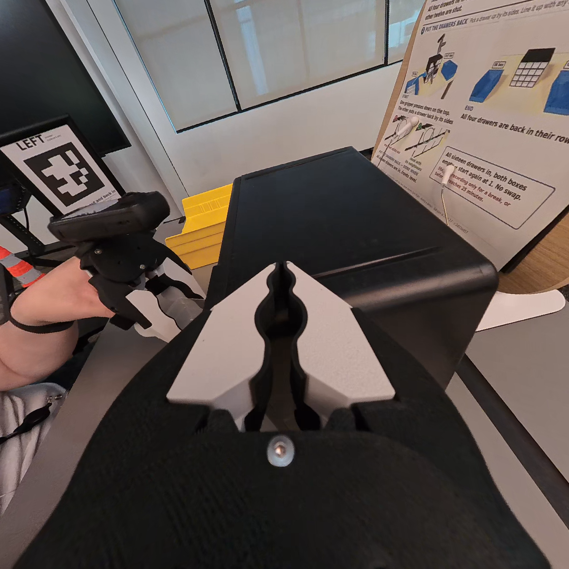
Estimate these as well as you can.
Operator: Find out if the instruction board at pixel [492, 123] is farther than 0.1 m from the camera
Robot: yep
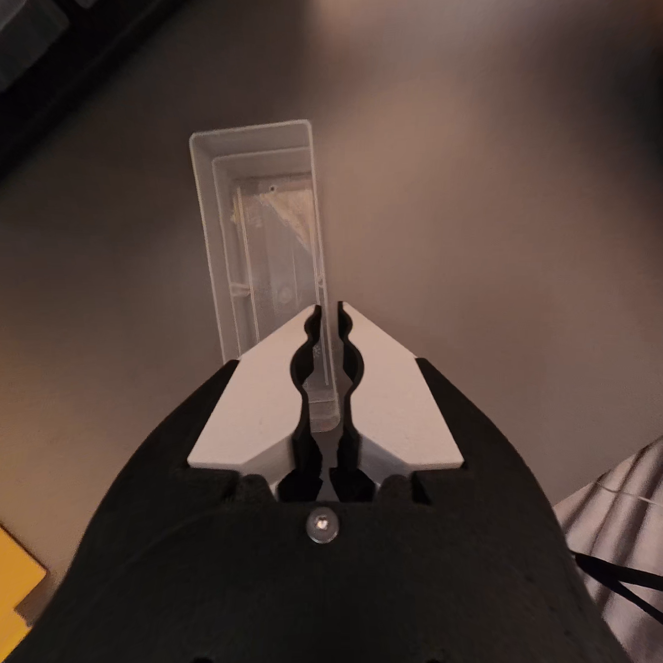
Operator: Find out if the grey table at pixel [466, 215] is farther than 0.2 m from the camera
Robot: nope
